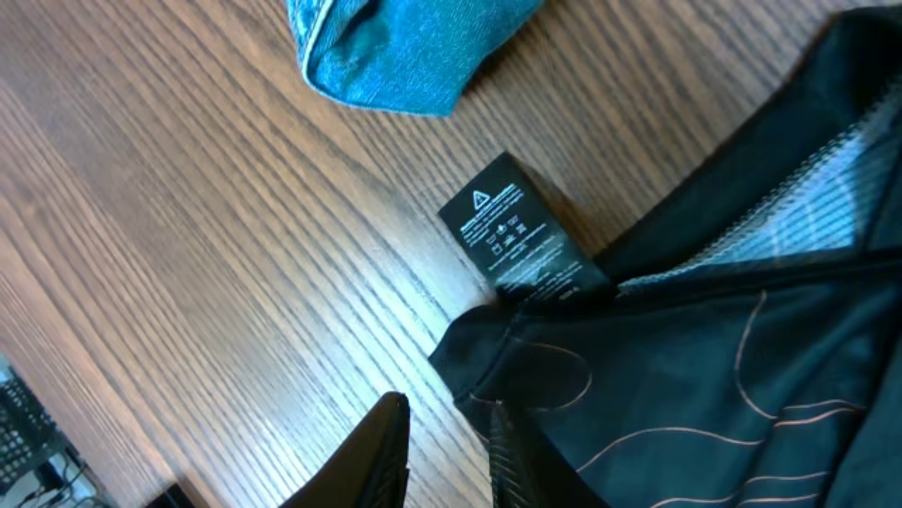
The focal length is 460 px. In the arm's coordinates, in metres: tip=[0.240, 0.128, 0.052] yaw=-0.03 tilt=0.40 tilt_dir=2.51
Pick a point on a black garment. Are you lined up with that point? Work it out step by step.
Black garment: pixel (706, 385)
Where the gripper would land: (494, 344)
Error right in the picture ≈ 0.058 m
Error up in the picture ≈ -0.008 m
Picture right, in the arm's axes = (cos(yaw), sin(yaw)) = (cos(-0.03), sin(-0.03)) = (1.000, -0.030)
Picture up, in the arm's axes = (-sin(yaw), cos(yaw)) = (0.030, 1.000)
Move = error right × picture right + error up × picture up = 0.058 × (1.000, -0.030) + (-0.008) × (0.030, 1.000) = (0.058, -0.010) m
Goal = tip + move = (0.240, 0.128) + (0.058, -0.010) = (0.298, 0.118) m
Distance to move = √(0.058² + (-0.010)²) = 0.059 m
Lined up (within 0.02 m)? 0.059 ≥ 0.02, so no
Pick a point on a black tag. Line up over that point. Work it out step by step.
Black tag: pixel (512, 237)
Where the gripper would land: (494, 344)
Error right in the picture ≈ 0.000 m
Error up in the picture ≈ 0.028 m
Picture right, in the arm's axes = (cos(yaw), sin(yaw)) = (cos(-0.03), sin(-0.03)) = (1.000, -0.030)
Picture up, in the arm's axes = (-sin(yaw), cos(yaw)) = (0.030, 1.000)
Move = error right × picture right + error up × picture up = 0.000 × (1.000, -0.030) + 0.028 × (0.030, 1.000) = (0.001, 0.028) m
Goal = tip + move = (0.240, 0.128) + (0.001, 0.028) = (0.241, 0.156) m
Distance to move = √(0.001² + 0.028²) = 0.028 m
Lined up already (within 0.02 m)? 0.028 ≥ 0.02, so no
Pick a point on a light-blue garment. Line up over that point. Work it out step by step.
Light-blue garment: pixel (392, 54)
Where the gripper would land: (494, 344)
Error right in the picture ≈ -0.028 m
Error up in the picture ≈ 0.078 m
Picture right, in the arm's axes = (cos(yaw), sin(yaw)) = (cos(-0.03), sin(-0.03)) = (1.000, -0.030)
Picture up, in the arm's axes = (-sin(yaw), cos(yaw)) = (0.030, 1.000)
Move = error right × picture right + error up × picture up = -0.028 × (1.000, -0.030) + 0.078 × (0.030, 1.000) = (-0.026, 0.079) m
Goal = tip + move = (0.240, 0.128) + (-0.026, 0.079) = (0.214, 0.207) m
Distance to move = √((-0.026)² + 0.079²) = 0.083 m
Lined up already (within 0.02 m)? 0.083 ≥ 0.02, so no
